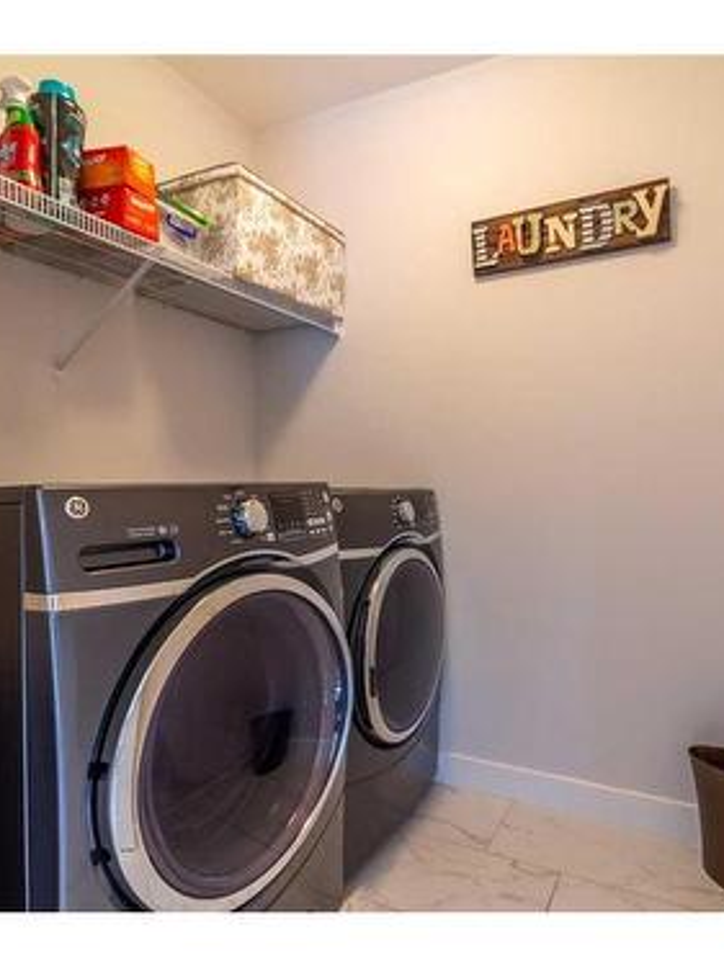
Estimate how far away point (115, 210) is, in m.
1.281
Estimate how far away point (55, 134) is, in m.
1.188
